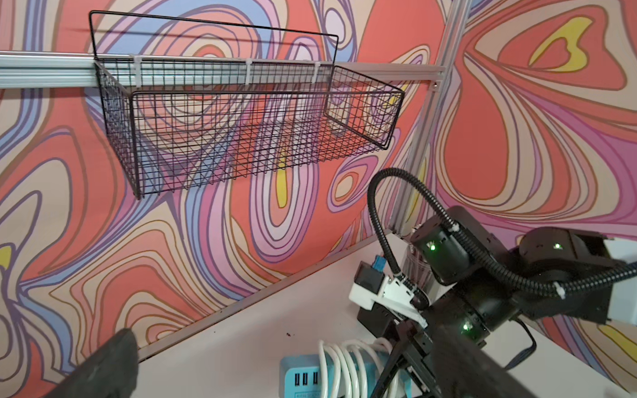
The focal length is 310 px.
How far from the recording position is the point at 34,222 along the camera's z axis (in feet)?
1.147

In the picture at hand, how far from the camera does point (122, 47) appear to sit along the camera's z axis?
1.126 ft

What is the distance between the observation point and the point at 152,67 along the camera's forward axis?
0.332 m

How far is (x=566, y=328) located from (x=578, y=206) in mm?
265

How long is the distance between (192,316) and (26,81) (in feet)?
1.545

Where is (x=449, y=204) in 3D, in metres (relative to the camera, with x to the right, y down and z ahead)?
(0.354, 0.009, 0.893)

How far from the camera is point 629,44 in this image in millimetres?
584

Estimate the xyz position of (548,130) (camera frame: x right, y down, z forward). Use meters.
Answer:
(0.481, -0.140, 0.695)

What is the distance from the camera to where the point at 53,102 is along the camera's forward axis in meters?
0.319

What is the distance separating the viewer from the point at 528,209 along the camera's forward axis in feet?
2.489

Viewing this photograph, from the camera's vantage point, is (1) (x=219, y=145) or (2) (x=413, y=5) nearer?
(1) (x=219, y=145)

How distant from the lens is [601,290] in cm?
31.5

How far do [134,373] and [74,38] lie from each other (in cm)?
37.8

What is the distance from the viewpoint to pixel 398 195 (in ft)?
3.196

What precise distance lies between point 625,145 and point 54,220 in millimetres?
948

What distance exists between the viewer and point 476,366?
8.3cm

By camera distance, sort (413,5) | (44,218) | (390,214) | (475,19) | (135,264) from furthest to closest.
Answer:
(390,214) → (475,19) → (413,5) → (135,264) → (44,218)

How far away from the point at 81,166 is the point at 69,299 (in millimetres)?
189

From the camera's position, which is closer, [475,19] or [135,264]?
[135,264]

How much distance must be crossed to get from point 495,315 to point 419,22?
0.600 meters

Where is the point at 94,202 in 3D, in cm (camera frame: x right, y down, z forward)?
(-31.3, 0.4, 39.4)

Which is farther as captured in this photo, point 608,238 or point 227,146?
point 227,146

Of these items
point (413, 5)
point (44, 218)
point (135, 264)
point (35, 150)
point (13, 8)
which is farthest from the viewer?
point (413, 5)
